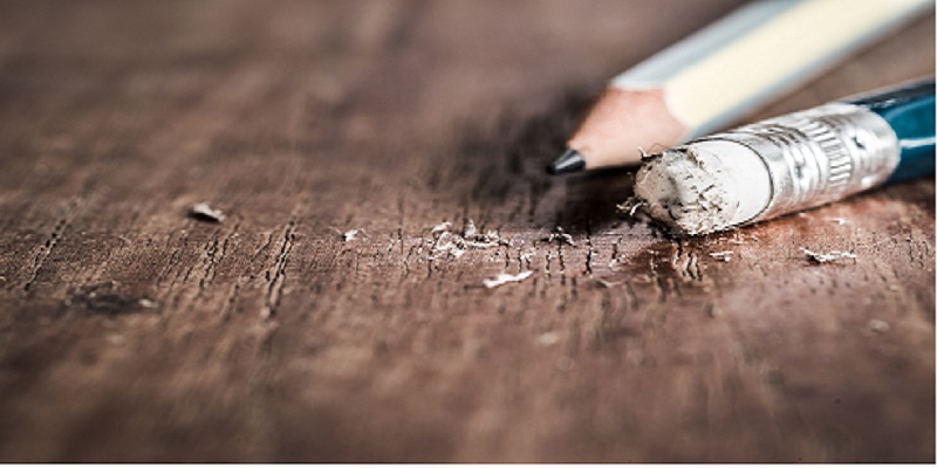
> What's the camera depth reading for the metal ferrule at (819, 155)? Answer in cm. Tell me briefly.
11.9 centimetres from the camera.
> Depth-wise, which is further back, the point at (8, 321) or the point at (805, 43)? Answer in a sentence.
That's the point at (805, 43).
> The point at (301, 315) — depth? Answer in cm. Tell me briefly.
Close to 10.7 centimetres.
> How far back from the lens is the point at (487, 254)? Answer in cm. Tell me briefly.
11.6 centimetres from the camera.
